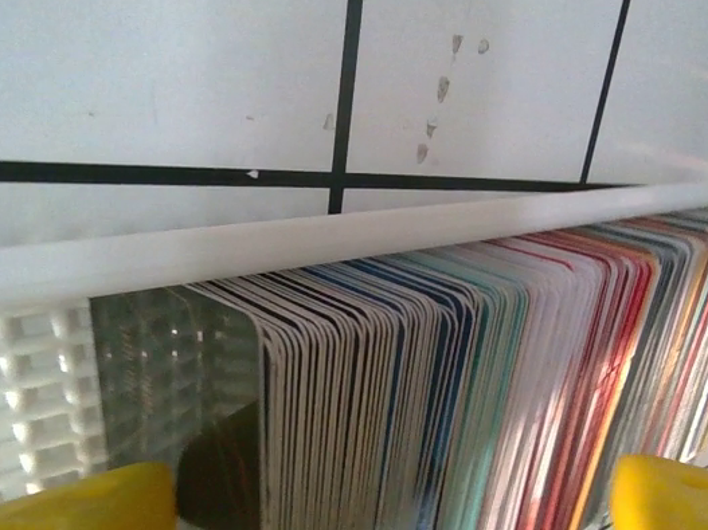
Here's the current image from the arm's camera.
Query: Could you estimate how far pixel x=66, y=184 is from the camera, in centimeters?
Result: approximately 10.2 cm
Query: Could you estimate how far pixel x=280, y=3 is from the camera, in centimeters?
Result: approximately 11.3 cm
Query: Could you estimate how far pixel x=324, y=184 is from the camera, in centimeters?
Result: approximately 13.1 cm
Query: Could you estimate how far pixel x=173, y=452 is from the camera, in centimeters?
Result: approximately 9.0 cm
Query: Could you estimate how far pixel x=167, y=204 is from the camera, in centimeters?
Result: approximately 11.3 cm
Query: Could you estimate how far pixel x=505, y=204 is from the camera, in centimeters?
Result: approximately 11.0 cm
